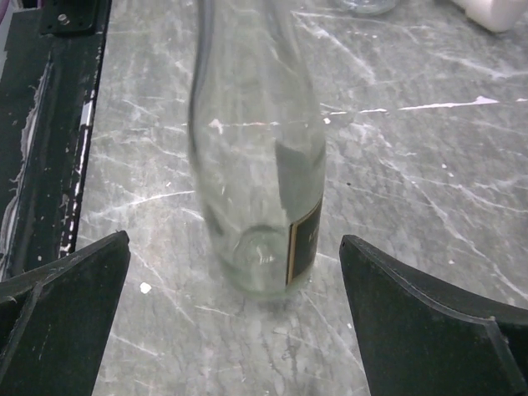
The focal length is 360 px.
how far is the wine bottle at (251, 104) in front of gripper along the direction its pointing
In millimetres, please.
243

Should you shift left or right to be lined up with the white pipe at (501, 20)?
right

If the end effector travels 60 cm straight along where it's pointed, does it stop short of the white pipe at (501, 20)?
nope

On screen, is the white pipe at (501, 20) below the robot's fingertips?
nope

